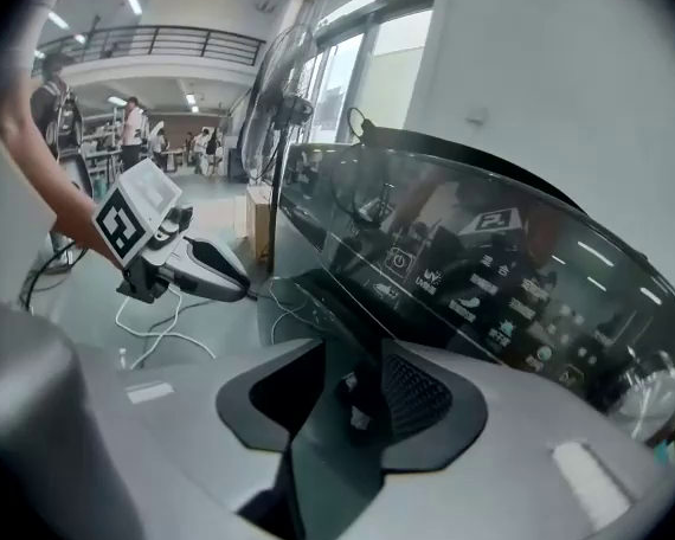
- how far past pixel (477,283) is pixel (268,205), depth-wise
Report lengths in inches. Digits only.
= 39.1
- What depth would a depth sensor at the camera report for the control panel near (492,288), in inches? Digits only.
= 3.1
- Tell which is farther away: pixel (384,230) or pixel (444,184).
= pixel (384,230)
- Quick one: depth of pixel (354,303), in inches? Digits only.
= 6.8
